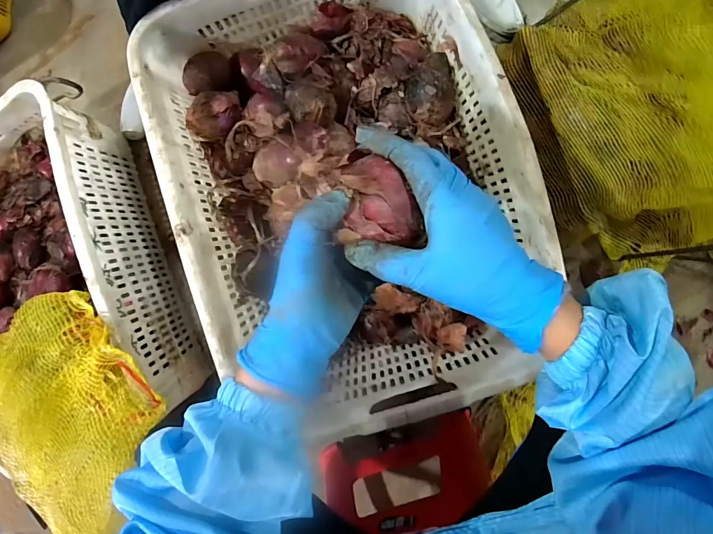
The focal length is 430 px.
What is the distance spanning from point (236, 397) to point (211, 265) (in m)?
0.251

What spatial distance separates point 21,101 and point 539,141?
0.794 metres

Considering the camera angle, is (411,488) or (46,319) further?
(411,488)

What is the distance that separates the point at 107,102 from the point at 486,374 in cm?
85.7

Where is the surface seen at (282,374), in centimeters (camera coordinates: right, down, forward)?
(-5.0, 7.5, 28.9)

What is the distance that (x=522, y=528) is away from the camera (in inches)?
13.97

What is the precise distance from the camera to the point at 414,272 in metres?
0.273

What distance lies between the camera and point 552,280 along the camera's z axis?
0.891ft

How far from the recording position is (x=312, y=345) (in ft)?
0.958

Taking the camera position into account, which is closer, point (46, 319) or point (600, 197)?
point (46, 319)

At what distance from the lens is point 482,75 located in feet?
1.528

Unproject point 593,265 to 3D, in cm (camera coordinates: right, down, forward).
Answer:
(46.7, -0.3, 75.1)

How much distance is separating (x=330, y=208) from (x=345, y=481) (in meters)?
0.570

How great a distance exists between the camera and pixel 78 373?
43.9 centimetres

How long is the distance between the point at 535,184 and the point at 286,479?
0.395m

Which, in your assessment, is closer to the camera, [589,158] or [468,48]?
[468,48]

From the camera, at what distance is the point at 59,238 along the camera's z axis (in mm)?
533

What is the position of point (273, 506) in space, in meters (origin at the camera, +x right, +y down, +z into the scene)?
(-0.053, 0.170, 0.266)

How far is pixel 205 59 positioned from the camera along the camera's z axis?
553 millimetres

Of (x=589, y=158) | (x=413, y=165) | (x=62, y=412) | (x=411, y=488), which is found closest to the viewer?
(x=413, y=165)

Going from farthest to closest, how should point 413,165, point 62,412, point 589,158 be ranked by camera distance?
point 589,158 → point 62,412 → point 413,165

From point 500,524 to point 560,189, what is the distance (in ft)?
1.544

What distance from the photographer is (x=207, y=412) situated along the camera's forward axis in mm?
284
